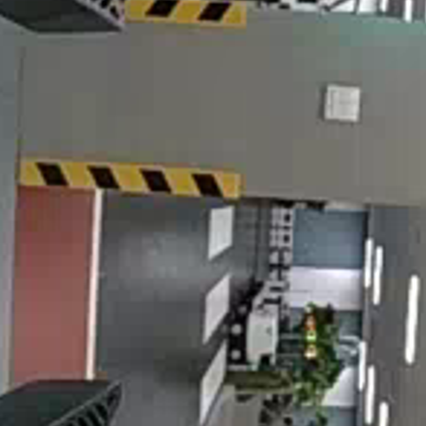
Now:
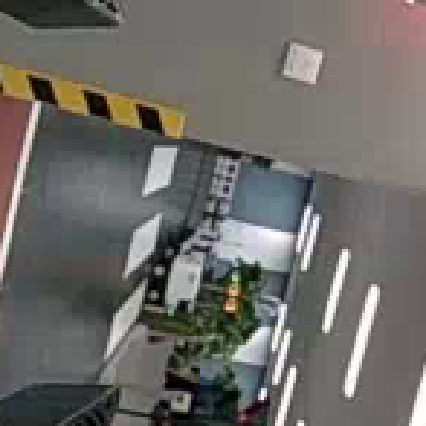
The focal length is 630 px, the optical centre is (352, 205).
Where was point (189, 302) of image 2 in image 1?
[271, 355]
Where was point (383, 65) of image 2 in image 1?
[421, 88]
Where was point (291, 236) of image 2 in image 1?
[357, 272]
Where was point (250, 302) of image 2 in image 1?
[330, 345]
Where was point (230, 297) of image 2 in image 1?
[309, 343]
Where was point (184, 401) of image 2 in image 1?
out of view
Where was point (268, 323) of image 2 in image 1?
[350, 362]
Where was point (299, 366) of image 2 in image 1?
[390, 401]
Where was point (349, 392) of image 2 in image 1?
out of view
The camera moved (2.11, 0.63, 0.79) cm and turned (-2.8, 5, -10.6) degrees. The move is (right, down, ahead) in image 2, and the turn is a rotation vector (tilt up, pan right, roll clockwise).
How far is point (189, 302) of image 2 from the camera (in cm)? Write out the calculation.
In image 1: (271, 355)
Lens distortion: small
Without the rotation = (271, 355) rotated by (2.8, -5, 10.6) degrees = (192, 303)
Parallax in x = 192 - 189 = 3 px, too small to triangulate
Estimated depth ≈ 691.1 cm
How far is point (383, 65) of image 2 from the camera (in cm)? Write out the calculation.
In image 1: (421, 88)
Lens distortion: small
Without the rotation = (421, 88) rotated by (2.8, -5, 10.6) degrees = (390, 67)
Parallax in x = 390 - 383 = 7 px, too small to triangulate
Estimated depth ≈ 229.0 cm
